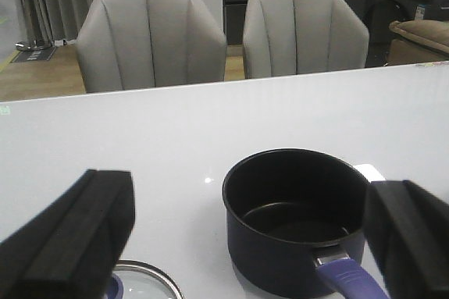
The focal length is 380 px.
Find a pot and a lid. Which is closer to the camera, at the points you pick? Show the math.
Pot: at (293, 201), depth: about 52.6 cm
Lid: at (150, 292), depth: about 40.8 cm
Comparison: 40.8 < 52.6
Answer: lid
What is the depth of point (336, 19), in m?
1.418
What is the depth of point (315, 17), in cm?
143.3
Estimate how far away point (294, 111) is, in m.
0.809
